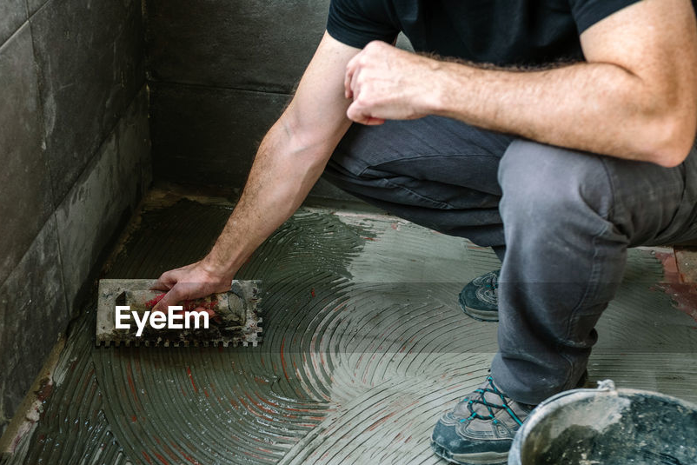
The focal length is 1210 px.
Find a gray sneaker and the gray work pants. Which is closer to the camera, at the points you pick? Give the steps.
Gray sneaker: at (481, 427), depth ≈ 172.0 cm
Gray work pants: at (541, 222), depth ≈ 152.2 cm
Depths: 152.2 < 172.0
Answer: gray work pants
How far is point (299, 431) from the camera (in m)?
1.778
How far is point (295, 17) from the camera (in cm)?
202.7
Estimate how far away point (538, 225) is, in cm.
152.7
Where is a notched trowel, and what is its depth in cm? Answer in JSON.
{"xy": [141, 301], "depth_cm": 190.5}
